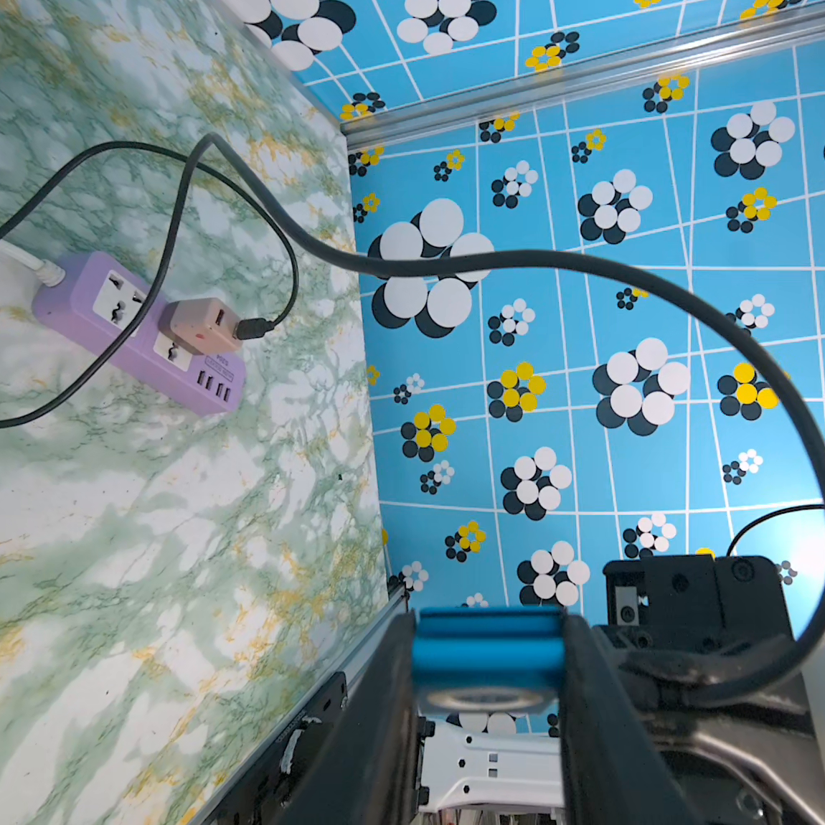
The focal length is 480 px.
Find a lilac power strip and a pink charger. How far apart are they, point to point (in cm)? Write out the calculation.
Lilac power strip: pixel (74, 308), depth ≈ 30.5 cm
Pink charger: pixel (204, 326), depth ≈ 35.6 cm
Difference across the image ≈ 5.4 cm
Depth difference = 35.6 - 30.5 = 5.1 cm
Total distance = sqrt(difference across the image^2 + depth difference^2) = sqrt(5.4^2 + 5.1^2) = 7.4 cm
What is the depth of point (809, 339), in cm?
69.8
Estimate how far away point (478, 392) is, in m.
0.820
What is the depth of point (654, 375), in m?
0.761
